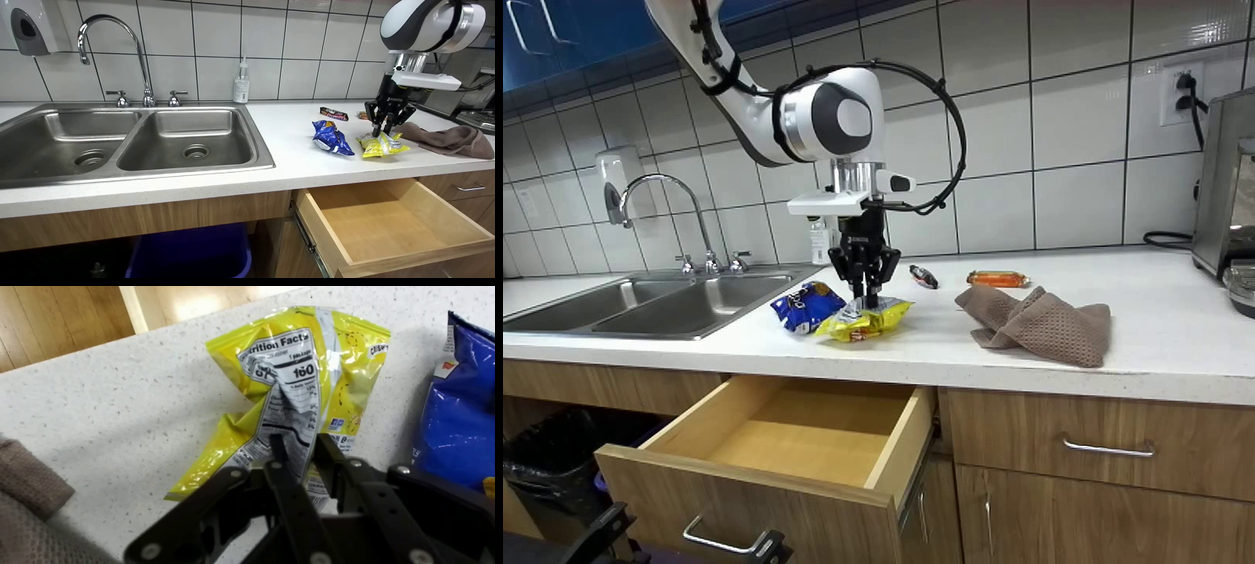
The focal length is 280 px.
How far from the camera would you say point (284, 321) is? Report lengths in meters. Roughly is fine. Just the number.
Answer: 0.15
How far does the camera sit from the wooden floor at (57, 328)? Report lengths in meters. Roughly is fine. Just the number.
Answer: 0.99
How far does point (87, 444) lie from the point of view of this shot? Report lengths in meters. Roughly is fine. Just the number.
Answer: 0.21
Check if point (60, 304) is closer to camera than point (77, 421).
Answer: No
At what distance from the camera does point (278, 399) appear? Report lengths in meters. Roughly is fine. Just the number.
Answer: 0.15
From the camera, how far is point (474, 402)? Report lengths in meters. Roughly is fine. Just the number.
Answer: 0.20
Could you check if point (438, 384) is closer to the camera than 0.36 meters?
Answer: Yes
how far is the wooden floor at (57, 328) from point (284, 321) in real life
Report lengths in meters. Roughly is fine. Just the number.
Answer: 1.13
